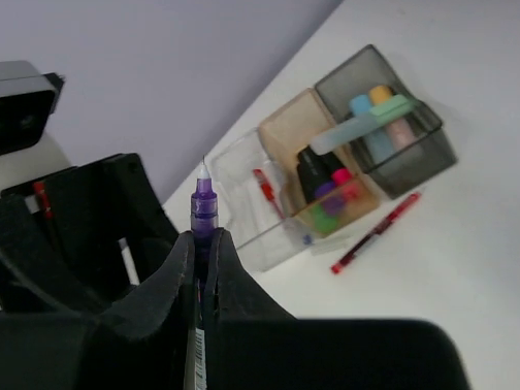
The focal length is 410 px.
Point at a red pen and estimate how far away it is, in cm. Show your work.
Position in the image: (411, 200)
Edges: (333, 271), (420, 191)
Apparent span = √((420 − 333)² + (271 − 191)²) = 118 px
Real span ≈ 11.5 cm
Depth = focal length × real span / apparent span = 410 × 11.5 / 118 = 40.0 cm
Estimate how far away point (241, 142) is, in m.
0.531
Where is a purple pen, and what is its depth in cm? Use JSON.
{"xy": [204, 198], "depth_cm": 14.0}
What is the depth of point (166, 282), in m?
0.096
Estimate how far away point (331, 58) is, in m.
0.594
